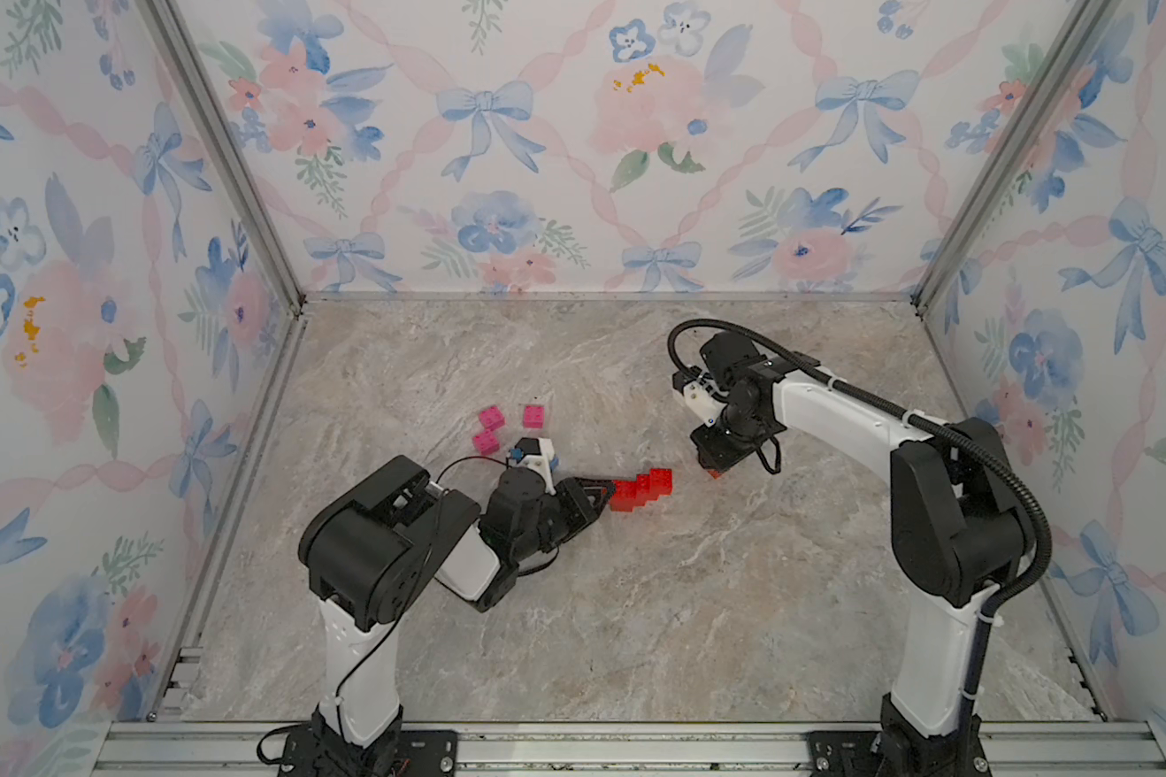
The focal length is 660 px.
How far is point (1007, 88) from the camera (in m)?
0.95
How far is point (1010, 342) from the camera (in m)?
1.04
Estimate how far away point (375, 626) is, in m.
0.53
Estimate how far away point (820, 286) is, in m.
1.26
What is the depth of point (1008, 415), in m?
1.04
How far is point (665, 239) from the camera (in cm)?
117.6
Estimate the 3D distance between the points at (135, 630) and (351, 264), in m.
0.66
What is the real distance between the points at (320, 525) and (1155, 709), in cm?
96.1
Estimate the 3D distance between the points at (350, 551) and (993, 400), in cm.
103.4
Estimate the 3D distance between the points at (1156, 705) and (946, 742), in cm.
34.8
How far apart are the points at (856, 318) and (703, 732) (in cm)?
76.2
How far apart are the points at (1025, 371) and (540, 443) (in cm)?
74.2
